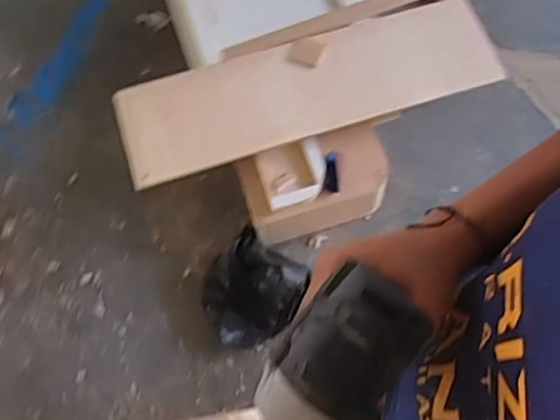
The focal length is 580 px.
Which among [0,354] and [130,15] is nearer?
[0,354]

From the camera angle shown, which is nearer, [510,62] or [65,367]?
[65,367]

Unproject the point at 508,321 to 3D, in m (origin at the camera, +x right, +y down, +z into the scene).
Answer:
(0.118, 0.058, 0.295)

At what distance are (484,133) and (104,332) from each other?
111.6 centimetres

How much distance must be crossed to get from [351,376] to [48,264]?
1392 millimetres

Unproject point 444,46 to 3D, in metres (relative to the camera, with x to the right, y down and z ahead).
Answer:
(0.430, -0.428, 1.500)

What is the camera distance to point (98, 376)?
141.1cm

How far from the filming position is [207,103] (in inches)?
57.76

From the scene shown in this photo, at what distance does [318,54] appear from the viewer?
1.471 metres

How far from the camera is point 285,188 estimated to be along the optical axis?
1379 millimetres

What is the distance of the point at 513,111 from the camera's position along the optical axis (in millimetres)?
1584

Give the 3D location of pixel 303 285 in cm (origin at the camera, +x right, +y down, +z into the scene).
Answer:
(5.6, 17.8, 138.0)

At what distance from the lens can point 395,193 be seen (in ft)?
5.054

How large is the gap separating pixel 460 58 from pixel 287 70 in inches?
17.94

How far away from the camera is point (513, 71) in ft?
5.353

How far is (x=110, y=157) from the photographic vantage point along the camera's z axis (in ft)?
5.309

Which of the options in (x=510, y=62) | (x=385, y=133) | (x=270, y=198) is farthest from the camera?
(x=510, y=62)

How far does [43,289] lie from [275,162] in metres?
0.673

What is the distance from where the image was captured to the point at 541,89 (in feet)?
5.391

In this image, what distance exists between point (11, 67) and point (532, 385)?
5.979 feet

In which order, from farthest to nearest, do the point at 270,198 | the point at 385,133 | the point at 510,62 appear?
the point at 510,62 > the point at 385,133 > the point at 270,198

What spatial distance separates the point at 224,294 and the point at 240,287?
0.040m
